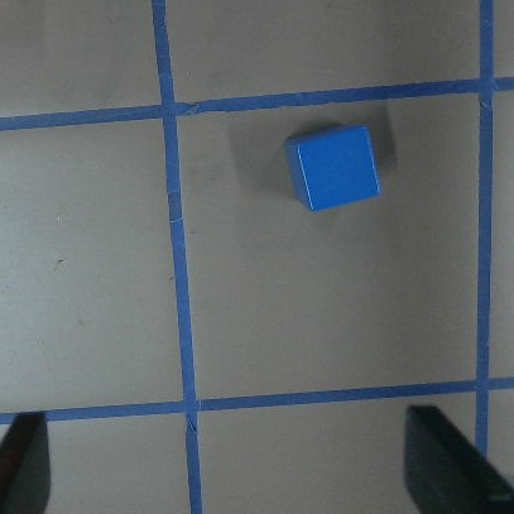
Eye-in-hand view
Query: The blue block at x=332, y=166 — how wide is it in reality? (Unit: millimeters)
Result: 55 mm
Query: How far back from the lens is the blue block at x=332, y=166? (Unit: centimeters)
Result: 39.6 cm
